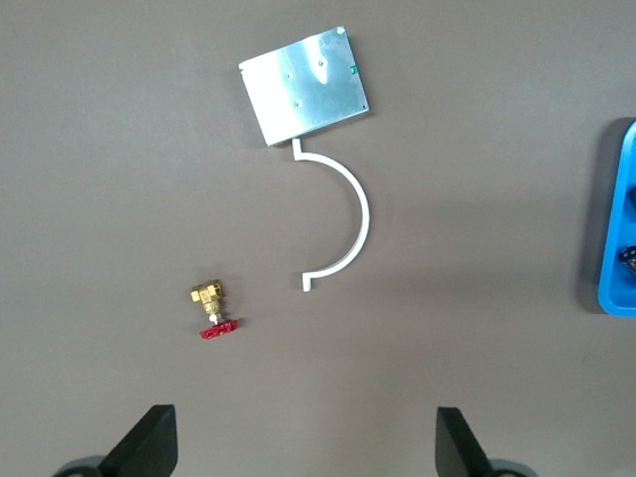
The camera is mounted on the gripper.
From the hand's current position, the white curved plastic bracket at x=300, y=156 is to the left.
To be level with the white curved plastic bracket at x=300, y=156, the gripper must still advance 16 inches.
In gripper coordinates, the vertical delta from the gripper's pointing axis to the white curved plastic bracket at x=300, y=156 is 6 inches up.
